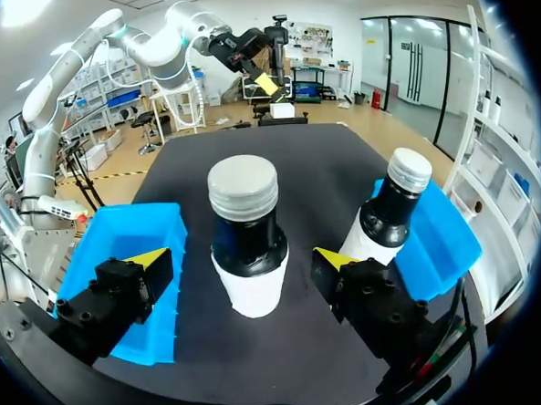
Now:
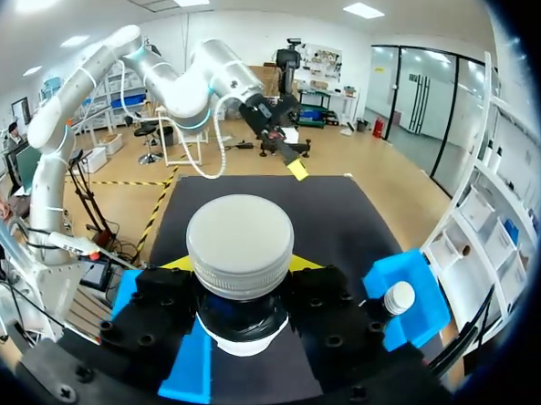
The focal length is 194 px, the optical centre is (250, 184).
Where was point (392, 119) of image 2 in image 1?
[389, 89]
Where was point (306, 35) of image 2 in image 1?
[293, 14]
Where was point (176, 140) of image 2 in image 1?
[174, 128]
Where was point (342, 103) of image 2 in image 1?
[337, 77]
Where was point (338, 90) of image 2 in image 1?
[331, 65]
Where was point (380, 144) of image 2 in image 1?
[380, 115]
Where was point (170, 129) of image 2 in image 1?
[166, 117]
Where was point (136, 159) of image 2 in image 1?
[136, 151]
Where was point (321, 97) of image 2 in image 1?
[315, 72]
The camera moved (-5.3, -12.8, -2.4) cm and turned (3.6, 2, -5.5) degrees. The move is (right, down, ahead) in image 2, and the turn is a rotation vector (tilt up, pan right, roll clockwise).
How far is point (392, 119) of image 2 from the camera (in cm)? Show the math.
In image 1: (389, 89)
Lens distortion: too large to triangulate
Depth ≈ 311.5 cm
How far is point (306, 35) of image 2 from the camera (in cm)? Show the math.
In image 1: (293, 14)
Lens distortion: too large to triangulate
Depth ≈ 309.7 cm
